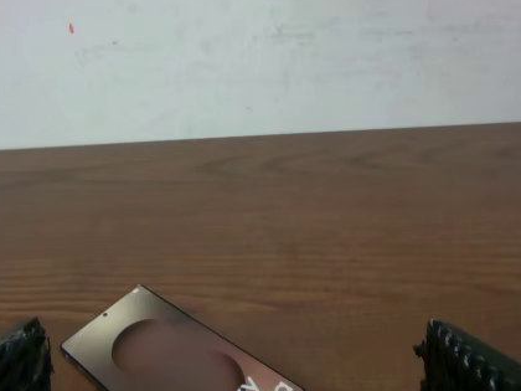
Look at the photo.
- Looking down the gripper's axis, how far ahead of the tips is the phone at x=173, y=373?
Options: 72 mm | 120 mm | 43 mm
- 120 mm
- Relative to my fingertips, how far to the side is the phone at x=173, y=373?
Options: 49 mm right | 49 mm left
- 49 mm left
